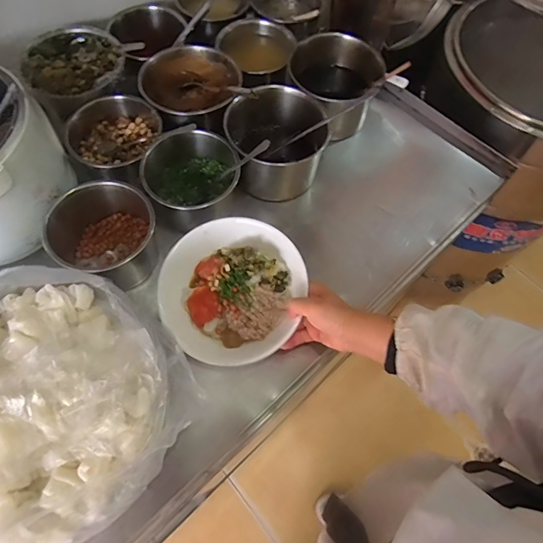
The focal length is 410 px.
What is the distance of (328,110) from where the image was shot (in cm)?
64.2

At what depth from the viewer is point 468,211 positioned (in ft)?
2.188

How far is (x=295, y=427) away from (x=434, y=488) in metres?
1.005

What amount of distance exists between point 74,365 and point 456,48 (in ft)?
2.755

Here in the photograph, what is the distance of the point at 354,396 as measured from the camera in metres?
1.204

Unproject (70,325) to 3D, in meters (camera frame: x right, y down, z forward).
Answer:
(-0.240, 0.065, 0.491)

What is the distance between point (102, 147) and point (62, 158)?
7.0cm

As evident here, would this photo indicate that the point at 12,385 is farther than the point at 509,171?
No

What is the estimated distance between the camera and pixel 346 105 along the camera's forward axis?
0.638 metres

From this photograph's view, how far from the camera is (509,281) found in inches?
54.87

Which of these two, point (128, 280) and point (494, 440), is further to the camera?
point (128, 280)

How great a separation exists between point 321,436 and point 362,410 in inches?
5.61

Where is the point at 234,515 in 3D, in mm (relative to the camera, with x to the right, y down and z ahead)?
(-101, 677, 1144)

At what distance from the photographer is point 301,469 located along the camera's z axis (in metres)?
1.184

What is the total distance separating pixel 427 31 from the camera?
61.8 cm

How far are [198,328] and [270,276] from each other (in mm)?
118

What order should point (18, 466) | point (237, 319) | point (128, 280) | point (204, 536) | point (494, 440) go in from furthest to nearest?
point (204, 536) → point (128, 280) → point (237, 319) → point (18, 466) → point (494, 440)

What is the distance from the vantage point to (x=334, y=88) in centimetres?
77.2

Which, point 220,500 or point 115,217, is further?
point 220,500

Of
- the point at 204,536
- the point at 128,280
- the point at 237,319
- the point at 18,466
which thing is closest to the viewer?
the point at 18,466

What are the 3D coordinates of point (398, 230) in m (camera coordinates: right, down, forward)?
(0.208, -0.067, 0.667)

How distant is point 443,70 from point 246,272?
0.606 m

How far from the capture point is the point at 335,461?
3.909ft
